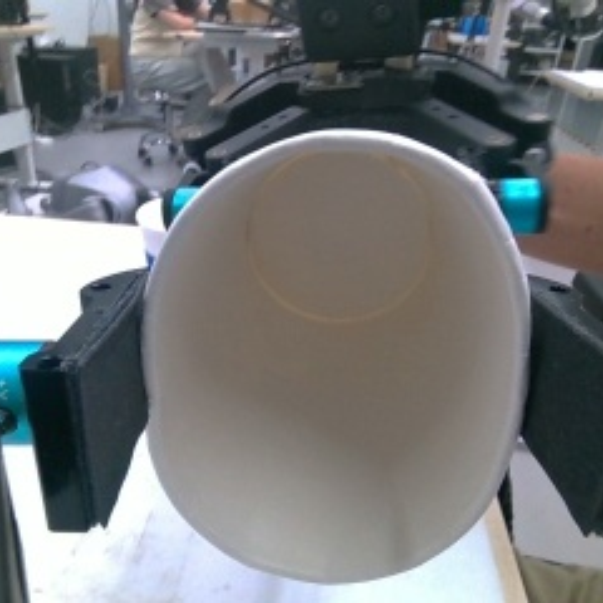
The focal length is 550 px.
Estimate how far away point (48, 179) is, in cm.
272.4
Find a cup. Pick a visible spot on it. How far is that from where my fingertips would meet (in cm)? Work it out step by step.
Where the fingertips would meet: pixel (320, 337), depth ≈ 11.4 cm
Cup: pixel (337, 295), depth ≈ 15.0 cm
Ahead = object depth − fingertip depth = 15.0 − 11.4 = 3.6 cm
Right of the fingertips ≈ 0.8 cm
Down from the fingertips ≈ -0.9 cm
Distance = √(ahead² + right² + down²) = √(3.6² + 0.8² + (-0.9)²) = 3.8 cm
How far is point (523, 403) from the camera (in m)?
0.087
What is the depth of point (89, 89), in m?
3.670
